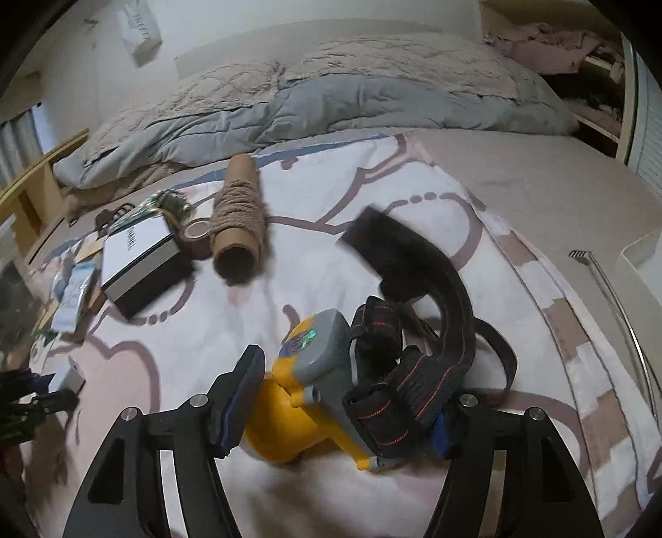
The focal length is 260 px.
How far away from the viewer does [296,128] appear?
1.662 ft

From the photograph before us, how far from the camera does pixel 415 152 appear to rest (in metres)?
0.28

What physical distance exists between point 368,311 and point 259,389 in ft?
0.19

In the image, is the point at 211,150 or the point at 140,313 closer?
the point at 140,313

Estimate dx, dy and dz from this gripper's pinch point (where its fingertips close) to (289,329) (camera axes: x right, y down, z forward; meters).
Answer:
(-0.030, -0.007, 0.037)

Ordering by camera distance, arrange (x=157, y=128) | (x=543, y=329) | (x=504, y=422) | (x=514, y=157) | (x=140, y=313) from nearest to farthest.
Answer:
(x=504, y=422)
(x=543, y=329)
(x=140, y=313)
(x=514, y=157)
(x=157, y=128)

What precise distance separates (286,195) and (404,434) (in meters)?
0.27

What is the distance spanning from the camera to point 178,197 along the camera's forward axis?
265 millimetres

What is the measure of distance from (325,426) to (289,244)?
0.17 m

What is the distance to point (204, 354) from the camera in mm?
158

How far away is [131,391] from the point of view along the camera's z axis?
0.449 feet

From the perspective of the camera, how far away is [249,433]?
9.4 cm

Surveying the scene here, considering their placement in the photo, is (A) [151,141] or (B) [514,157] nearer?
(B) [514,157]

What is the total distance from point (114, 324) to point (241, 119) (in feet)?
1.70

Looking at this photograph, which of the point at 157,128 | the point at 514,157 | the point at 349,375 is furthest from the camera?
the point at 157,128

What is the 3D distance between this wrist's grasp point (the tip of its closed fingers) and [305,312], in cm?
5.2

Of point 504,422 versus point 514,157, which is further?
point 514,157

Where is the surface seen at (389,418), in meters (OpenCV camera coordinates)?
(0.019, 0.044, 0.075)

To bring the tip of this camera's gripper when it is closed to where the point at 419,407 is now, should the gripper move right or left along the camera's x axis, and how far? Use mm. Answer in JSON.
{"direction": "right", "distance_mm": 27}

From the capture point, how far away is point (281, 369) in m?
0.09

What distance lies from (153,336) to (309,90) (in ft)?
1.95

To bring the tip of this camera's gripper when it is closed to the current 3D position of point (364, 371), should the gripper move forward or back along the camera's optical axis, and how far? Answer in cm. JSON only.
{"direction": "back", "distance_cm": 3.6}

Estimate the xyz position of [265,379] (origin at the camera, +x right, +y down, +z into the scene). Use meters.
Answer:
(-0.030, 0.041, 0.103)

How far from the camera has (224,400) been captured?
0.246 ft

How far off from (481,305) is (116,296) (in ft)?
0.98

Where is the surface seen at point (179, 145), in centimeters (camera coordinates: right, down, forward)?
(-38.5, -34.9, 48.3)

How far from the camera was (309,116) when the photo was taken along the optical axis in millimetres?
490
